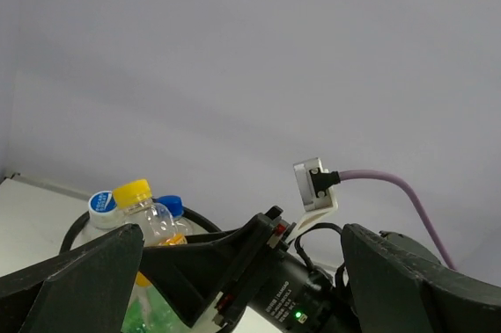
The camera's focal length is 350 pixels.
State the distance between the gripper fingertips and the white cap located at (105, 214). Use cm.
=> 21.7
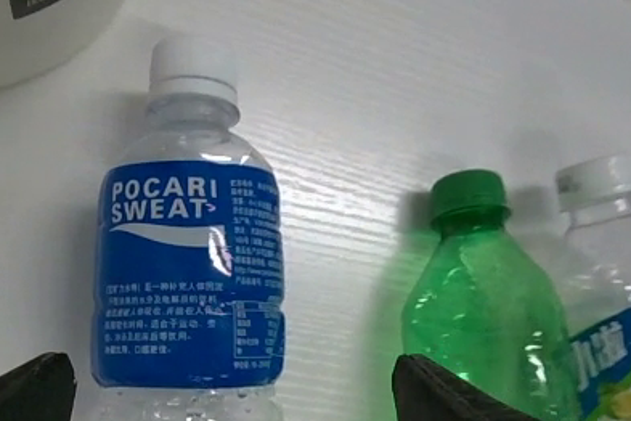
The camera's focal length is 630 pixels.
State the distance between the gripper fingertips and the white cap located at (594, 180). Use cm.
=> 18.7
